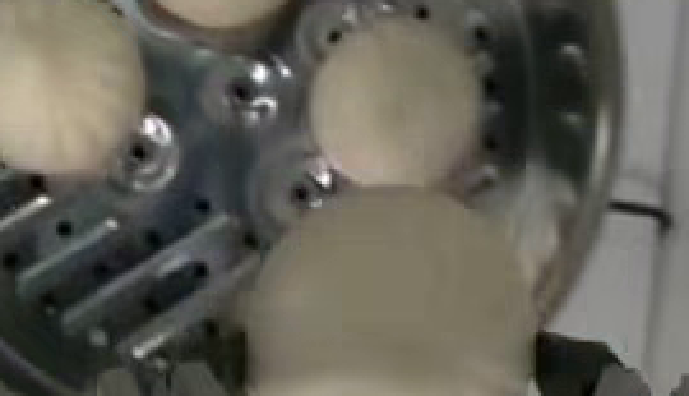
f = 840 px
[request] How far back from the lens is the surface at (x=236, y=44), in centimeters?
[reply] 36.4 cm.
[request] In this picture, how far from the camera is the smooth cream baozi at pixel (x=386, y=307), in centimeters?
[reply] 22.5 cm.
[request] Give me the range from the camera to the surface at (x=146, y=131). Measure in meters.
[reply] 0.355 m.
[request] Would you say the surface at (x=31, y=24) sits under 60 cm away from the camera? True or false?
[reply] True.
